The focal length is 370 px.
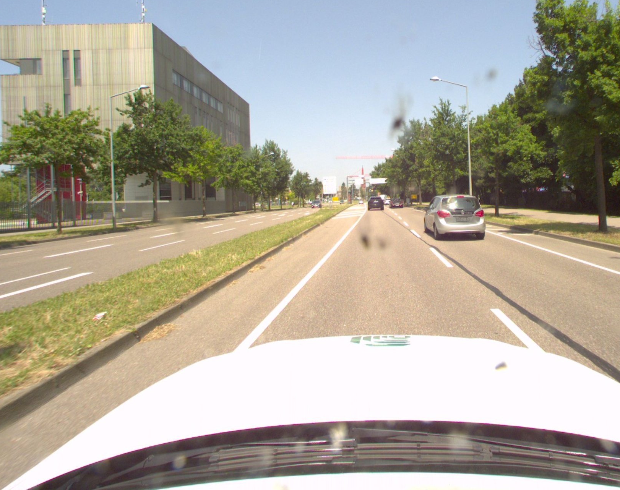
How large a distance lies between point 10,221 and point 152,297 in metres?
30.8

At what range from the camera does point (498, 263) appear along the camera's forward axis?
7.80 meters

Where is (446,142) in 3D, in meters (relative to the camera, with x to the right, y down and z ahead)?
(10.63, -7.81, 26.78)

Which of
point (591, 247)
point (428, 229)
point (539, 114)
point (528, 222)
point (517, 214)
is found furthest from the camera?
point (517, 214)

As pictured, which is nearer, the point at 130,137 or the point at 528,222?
the point at 528,222

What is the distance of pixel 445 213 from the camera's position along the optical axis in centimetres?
1147

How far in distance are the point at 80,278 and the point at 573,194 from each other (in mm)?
37682

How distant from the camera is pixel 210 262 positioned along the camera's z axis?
8.32 meters

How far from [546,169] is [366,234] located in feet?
64.4

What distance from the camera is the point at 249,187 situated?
7140 cm

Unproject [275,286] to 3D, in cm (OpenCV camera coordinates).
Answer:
(-54, 68, 676)

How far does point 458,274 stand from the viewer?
22.8 ft

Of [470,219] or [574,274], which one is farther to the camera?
[470,219]

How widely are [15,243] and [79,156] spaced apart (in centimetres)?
623

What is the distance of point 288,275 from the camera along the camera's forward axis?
775 centimetres

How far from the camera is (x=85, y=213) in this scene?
36.9 metres

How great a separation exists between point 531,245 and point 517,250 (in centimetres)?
128

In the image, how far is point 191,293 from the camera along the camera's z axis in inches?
234

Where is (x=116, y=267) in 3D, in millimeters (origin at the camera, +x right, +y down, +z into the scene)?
(-4511, 444, 9993)

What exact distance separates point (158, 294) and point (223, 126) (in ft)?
223

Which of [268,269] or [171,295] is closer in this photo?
[171,295]

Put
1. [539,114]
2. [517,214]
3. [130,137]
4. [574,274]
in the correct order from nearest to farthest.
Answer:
[574,274]
[539,114]
[517,214]
[130,137]

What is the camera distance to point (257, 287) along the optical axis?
269 inches
